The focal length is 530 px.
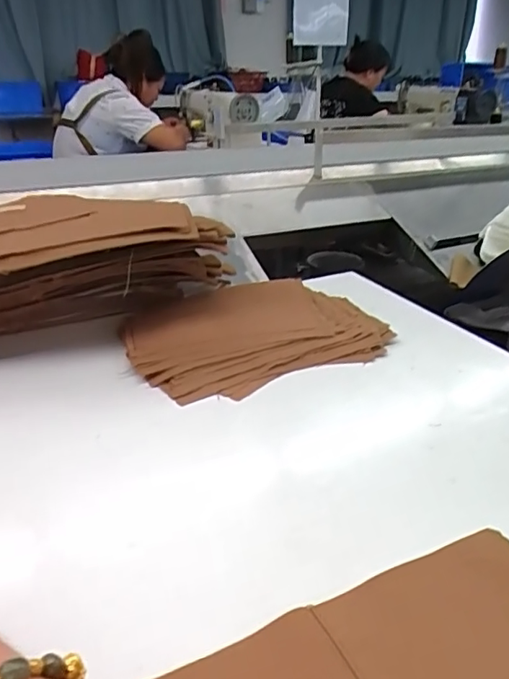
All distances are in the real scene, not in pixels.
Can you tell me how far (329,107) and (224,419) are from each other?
6.787ft

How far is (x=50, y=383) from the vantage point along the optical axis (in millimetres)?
475

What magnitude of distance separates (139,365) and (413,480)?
26.4 cm

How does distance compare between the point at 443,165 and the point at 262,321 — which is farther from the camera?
the point at 443,165

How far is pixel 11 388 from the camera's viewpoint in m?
0.466

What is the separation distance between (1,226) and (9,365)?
15.4 centimetres

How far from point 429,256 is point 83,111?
1355mm

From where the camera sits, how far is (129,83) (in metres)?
1.978

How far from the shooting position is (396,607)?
0.941 feet

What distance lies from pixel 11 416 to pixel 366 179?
0.932 meters

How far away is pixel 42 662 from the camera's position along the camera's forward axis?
0.198m

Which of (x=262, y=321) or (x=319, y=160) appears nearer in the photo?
(x=262, y=321)

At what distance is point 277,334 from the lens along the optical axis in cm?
53.1

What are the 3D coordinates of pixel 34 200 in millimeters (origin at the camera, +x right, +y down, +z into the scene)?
(-249, -157, 600)

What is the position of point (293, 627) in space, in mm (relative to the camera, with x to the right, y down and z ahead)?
(20, 147, 271)

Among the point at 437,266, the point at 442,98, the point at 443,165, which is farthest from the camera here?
the point at 442,98

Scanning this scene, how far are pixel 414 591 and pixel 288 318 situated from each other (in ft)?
1.024

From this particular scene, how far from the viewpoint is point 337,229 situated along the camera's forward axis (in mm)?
1047

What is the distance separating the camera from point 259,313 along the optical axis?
561mm

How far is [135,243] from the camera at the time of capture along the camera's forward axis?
0.504 meters

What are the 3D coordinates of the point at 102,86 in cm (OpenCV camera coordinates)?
(-50.0, -83.2, 175.0)

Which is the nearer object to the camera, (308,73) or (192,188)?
(192,188)

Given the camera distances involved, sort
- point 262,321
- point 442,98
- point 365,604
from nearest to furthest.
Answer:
point 365,604 < point 262,321 < point 442,98
